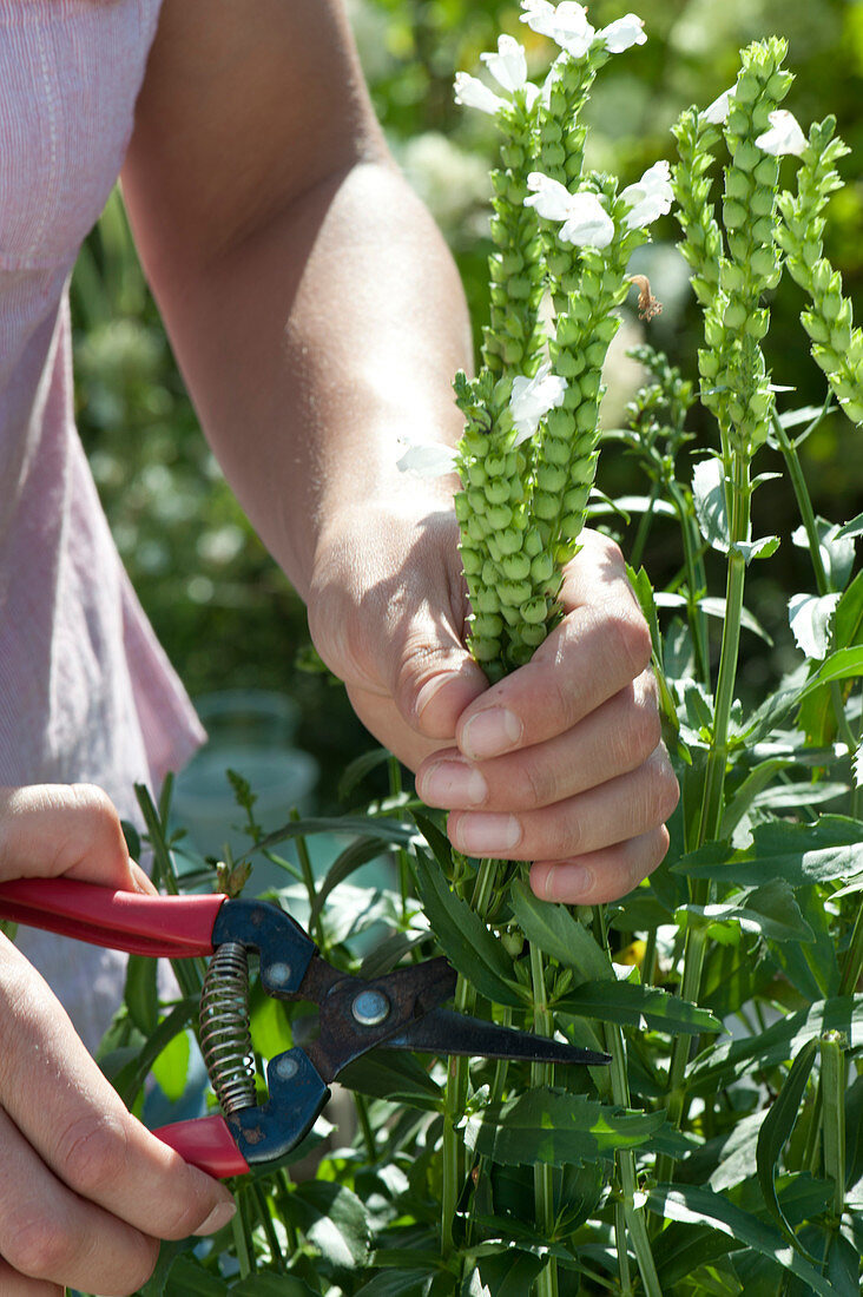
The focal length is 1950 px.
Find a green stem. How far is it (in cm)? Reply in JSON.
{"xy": [713, 776], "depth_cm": 48.7}
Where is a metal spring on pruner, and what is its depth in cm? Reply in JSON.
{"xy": [229, 1027], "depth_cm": 48.3}
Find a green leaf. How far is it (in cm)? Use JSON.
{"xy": [782, 1133], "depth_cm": 46.1}
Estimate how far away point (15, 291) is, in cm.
63.2
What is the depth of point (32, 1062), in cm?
44.6
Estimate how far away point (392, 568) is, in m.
0.504
